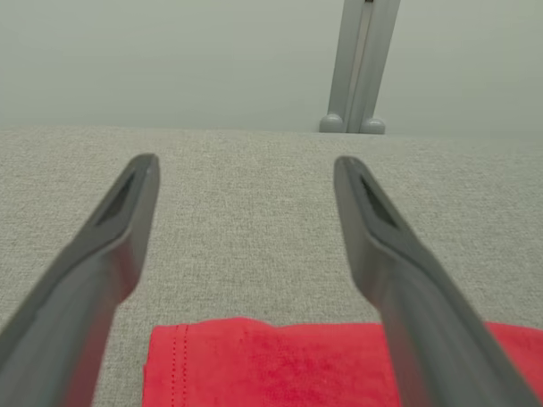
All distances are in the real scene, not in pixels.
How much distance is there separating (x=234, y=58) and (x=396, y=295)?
0.642 meters

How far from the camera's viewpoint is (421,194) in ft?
1.126

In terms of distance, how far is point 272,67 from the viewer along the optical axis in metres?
0.683

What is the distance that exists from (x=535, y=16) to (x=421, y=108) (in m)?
0.210

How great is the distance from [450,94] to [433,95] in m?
0.027

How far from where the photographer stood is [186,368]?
0.660 feet

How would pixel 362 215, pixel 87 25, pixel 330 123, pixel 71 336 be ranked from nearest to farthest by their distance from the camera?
pixel 71 336 → pixel 362 215 → pixel 87 25 → pixel 330 123

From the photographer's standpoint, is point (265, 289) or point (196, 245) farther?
point (196, 245)

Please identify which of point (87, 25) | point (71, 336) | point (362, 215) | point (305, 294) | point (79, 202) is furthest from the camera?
point (87, 25)

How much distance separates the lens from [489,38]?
0.669m

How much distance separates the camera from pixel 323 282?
10.40 inches

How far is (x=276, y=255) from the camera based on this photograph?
27.6 cm

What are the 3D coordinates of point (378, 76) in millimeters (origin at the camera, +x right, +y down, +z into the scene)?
(174, -207, 702)

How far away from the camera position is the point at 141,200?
88mm

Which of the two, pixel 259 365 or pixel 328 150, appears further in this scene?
pixel 328 150

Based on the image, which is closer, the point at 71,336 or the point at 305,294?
the point at 71,336

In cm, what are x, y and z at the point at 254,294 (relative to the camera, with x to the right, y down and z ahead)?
(-0.9, 5.0, 25.3)

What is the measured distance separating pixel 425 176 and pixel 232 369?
23.7cm

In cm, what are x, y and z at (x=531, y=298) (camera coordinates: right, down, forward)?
(14.9, 5.3, 26.9)

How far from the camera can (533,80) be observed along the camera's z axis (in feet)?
2.361

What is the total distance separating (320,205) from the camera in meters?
0.320

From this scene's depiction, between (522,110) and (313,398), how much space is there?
28.39 inches

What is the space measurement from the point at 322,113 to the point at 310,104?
2.9cm
